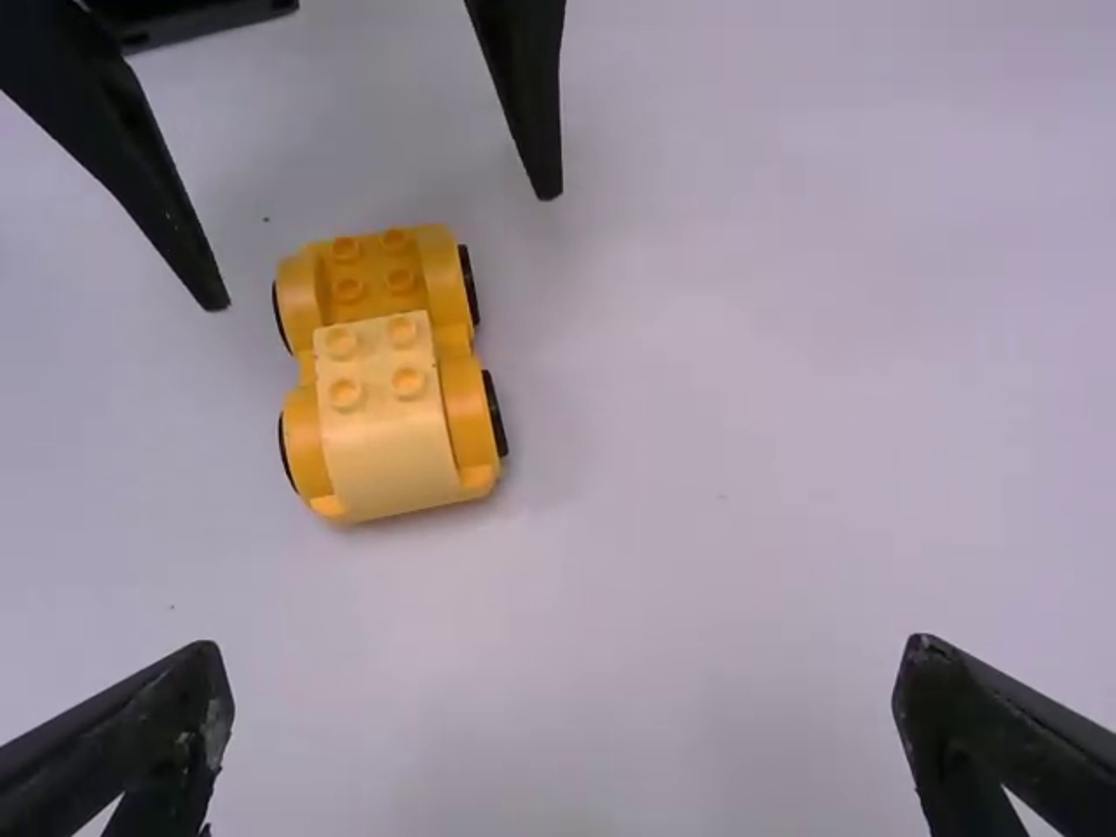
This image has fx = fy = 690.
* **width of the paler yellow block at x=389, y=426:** 50 millimeters
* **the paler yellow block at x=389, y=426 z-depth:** 175 millimeters
